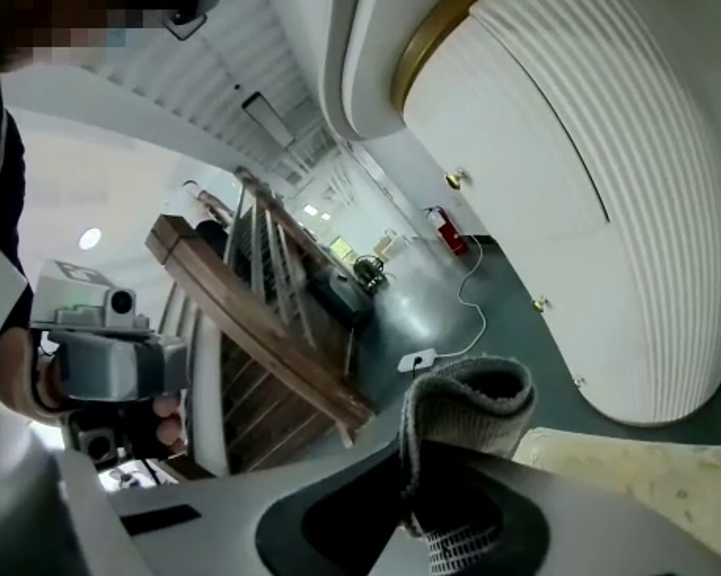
Tell me the distance from the camera to pixel (431, 305). In millimetres, please.
Roughly 1531 mm
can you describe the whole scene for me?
it's a tilted wide-angle view of an indoor space with a dark green-grey floor, a wooden stair railing and a big white ribbed piece with brass knobs. a grey knitted fabric item stands up near the bottom, and a person on the left is holding some kind of device. farther back there's a red fire extinguisher by the wall and a white cord running along the floor.
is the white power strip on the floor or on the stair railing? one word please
floor
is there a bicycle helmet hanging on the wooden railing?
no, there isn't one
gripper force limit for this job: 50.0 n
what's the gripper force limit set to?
50.0 n
please estimate depth for the white ribbed pedestal @ (619, 196)
In millimetres, please.
Roughly 123 mm
